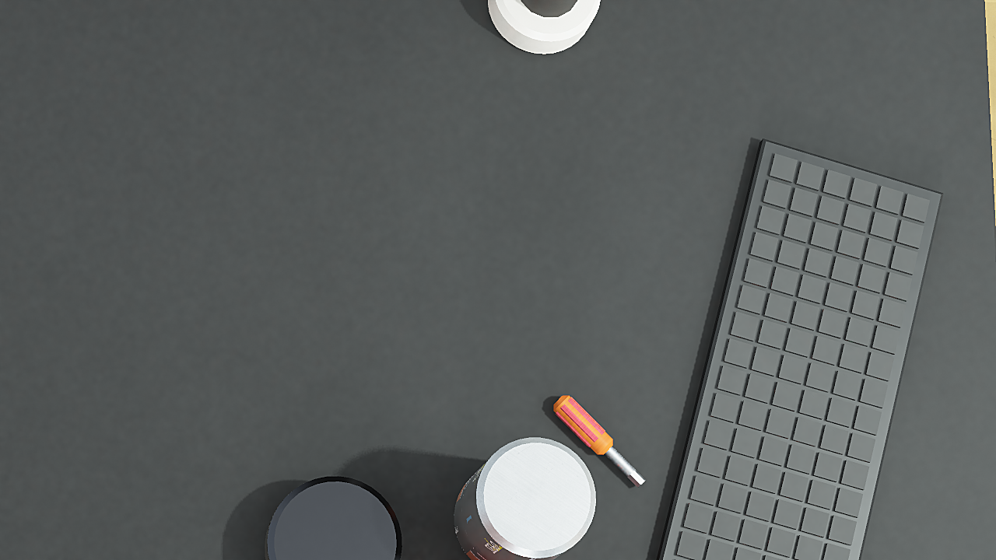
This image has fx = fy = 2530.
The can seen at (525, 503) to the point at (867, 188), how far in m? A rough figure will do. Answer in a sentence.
The point at (867, 188) lies at a distance from the can seen at (525, 503) of about 0.4 m.
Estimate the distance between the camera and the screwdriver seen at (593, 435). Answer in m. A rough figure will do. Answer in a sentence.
The screwdriver seen at (593, 435) lies at roughly 1.6 m from the camera.
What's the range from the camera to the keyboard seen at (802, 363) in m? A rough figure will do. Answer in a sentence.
In camera coordinates, the keyboard seen at (802, 363) has a depth of 1.7 m.
